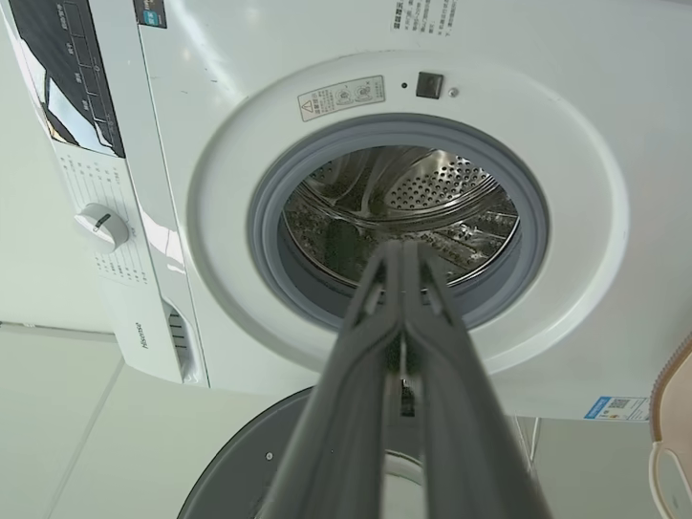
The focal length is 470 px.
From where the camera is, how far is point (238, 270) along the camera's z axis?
570 mm

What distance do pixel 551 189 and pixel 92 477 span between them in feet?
3.847

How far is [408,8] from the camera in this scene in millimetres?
344

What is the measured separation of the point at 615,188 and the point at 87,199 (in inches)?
21.78

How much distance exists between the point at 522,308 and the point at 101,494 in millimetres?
1023

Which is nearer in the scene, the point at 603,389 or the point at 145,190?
the point at 145,190

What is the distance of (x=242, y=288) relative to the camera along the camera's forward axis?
0.588 metres

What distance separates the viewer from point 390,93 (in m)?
0.412

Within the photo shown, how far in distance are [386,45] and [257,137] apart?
155 mm

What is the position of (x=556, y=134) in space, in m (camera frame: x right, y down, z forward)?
(0.198, -0.118, 0.419)

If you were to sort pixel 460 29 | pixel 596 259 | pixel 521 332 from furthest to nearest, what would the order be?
pixel 521 332
pixel 596 259
pixel 460 29

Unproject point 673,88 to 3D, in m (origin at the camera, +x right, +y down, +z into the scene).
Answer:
(0.278, -0.146, 0.363)

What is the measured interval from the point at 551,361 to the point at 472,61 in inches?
16.93

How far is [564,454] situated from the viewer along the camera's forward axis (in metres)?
1.096

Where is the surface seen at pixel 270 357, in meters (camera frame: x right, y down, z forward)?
(-0.101, 0.131, 0.659)

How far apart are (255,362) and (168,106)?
36.6 cm

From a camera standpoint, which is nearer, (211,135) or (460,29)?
(460,29)

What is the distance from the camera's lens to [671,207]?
44.2cm

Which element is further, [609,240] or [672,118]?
[609,240]

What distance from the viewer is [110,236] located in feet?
1.769

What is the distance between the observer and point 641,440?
2.607 feet

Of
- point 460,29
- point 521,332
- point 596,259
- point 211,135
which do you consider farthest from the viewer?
point 521,332

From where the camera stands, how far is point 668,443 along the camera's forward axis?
20.77 inches
